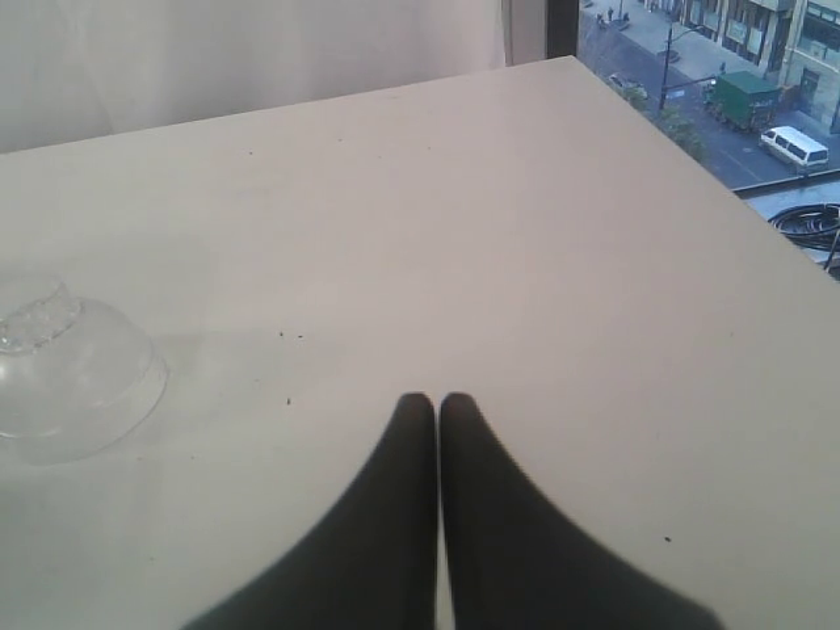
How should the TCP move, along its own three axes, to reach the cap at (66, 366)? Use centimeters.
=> 18.2 left; 8.3 down; 20.5 forward
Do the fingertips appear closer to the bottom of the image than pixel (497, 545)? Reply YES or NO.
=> NO
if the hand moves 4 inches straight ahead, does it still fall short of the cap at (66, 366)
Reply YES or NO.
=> YES
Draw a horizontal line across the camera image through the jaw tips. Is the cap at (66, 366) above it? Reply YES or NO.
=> YES
